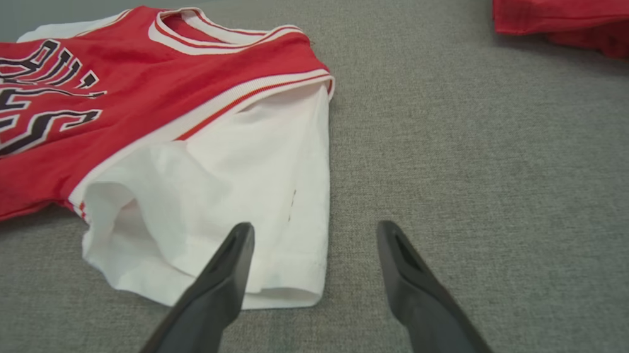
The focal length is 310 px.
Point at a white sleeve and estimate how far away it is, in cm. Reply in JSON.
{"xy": [167, 199], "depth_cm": 14.0}
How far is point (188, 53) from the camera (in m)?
0.229
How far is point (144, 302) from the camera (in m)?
0.138
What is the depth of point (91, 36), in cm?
27.3
